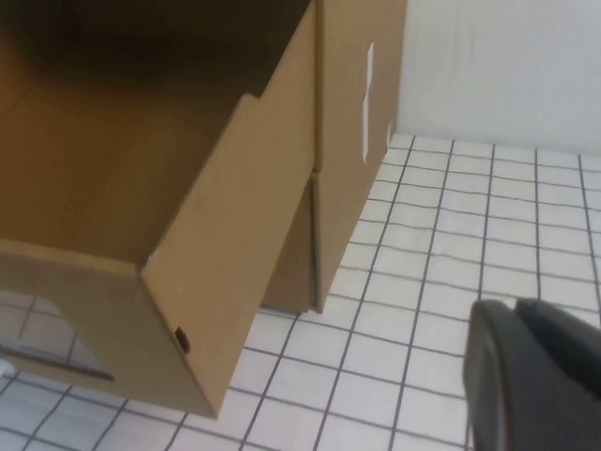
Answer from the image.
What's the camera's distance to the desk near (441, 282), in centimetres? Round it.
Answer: 50 centimetres
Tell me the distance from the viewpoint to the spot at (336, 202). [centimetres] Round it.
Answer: 46 centimetres
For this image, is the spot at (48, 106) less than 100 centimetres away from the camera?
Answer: yes
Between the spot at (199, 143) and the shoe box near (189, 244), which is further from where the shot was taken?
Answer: the spot at (199, 143)
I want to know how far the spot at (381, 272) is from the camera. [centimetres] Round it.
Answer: 51 centimetres
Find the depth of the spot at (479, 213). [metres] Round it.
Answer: 0.58 metres
